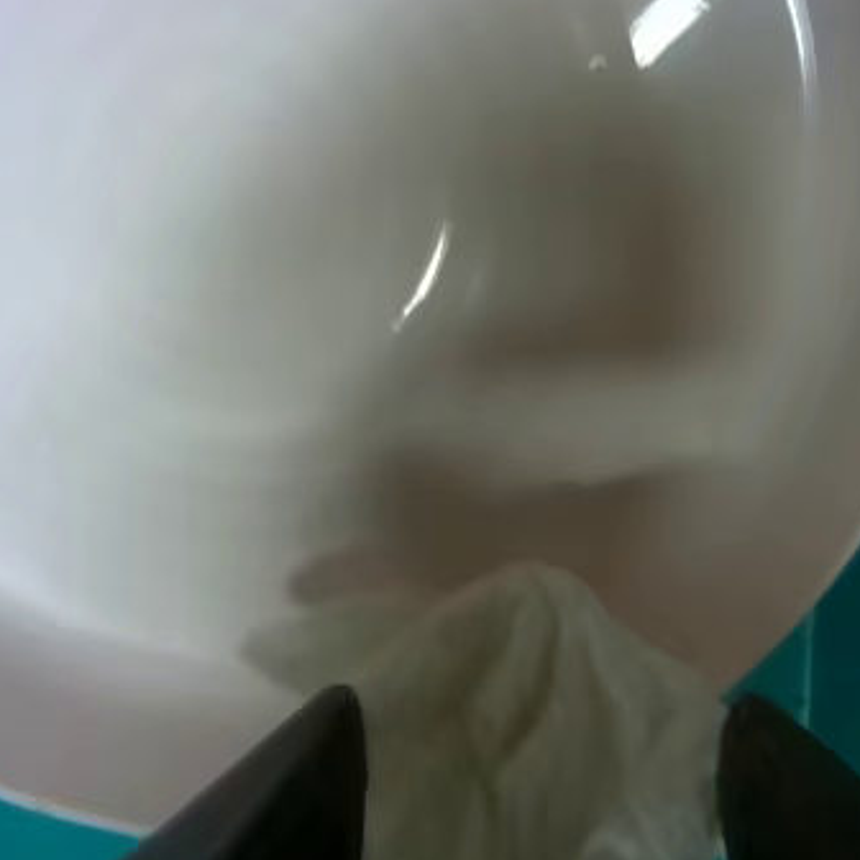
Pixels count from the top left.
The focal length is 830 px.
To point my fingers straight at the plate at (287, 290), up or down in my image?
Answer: Looks like up.
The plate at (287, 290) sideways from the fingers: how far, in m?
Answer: Estimate: 0.036 meters left.
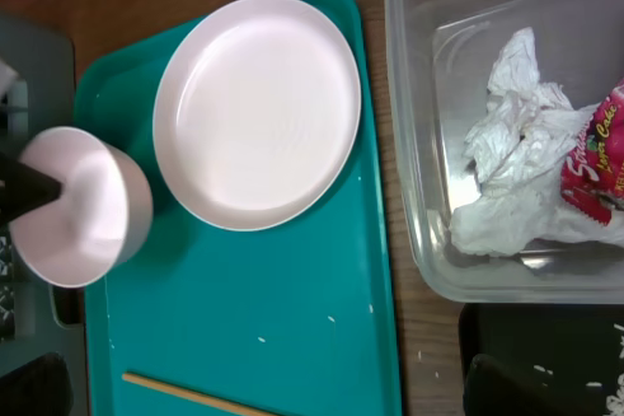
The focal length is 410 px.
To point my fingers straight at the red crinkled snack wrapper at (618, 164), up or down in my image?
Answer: Looks like up.
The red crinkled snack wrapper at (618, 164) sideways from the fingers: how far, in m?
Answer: Estimate: 0.172 meters right.
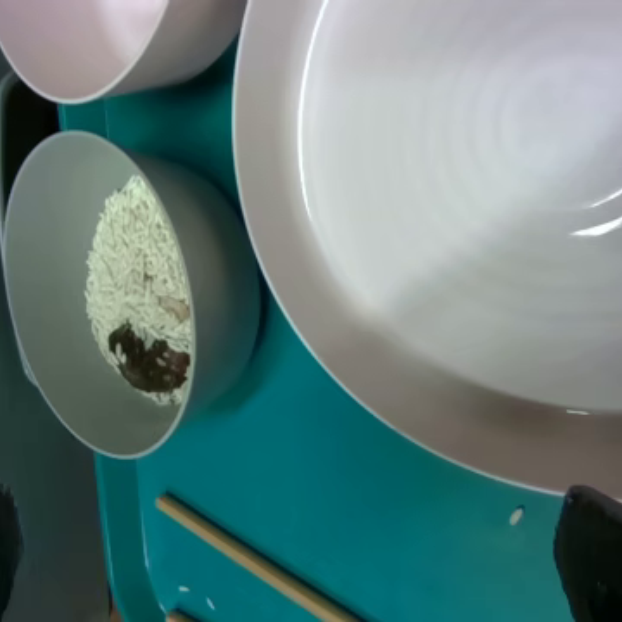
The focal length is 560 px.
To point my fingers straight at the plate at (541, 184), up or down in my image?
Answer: Looks like up.
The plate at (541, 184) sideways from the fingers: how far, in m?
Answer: Estimate: 0.067 meters right.
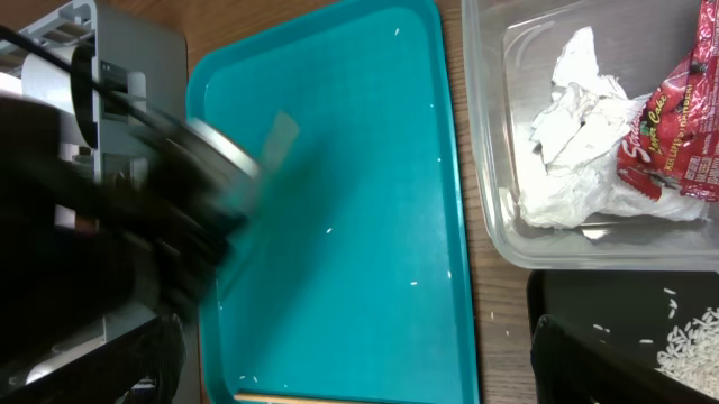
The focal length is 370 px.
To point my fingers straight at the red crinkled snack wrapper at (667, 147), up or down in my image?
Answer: Looks like up.
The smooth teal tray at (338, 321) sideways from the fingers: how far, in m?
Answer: Estimate: 0.018 meters left.
